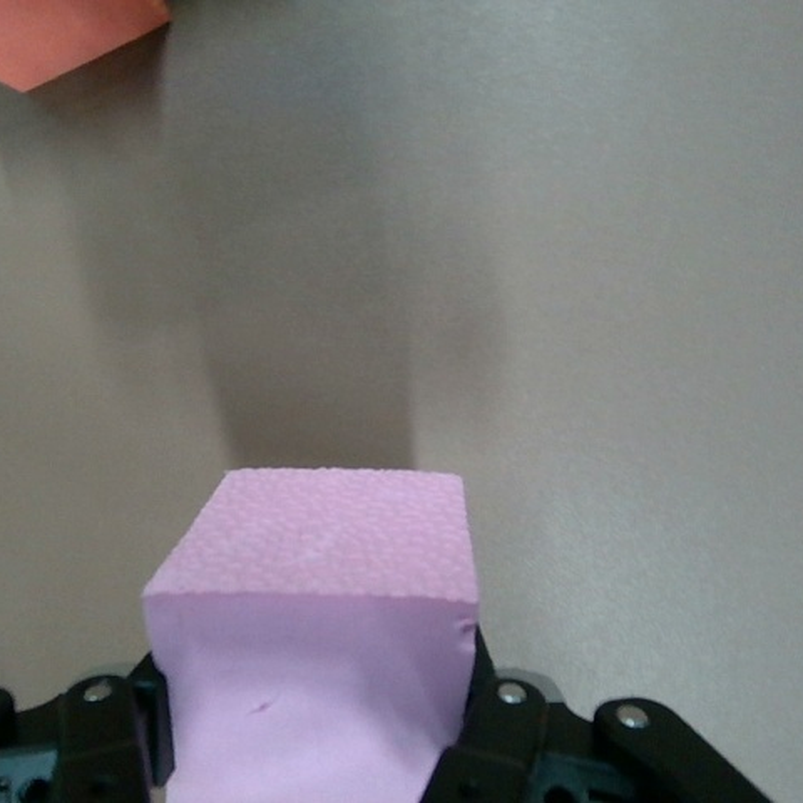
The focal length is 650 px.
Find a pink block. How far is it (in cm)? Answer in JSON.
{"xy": [317, 586], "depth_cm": 12.4}
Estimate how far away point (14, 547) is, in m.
0.262
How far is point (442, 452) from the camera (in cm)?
23.1
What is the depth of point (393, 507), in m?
0.159
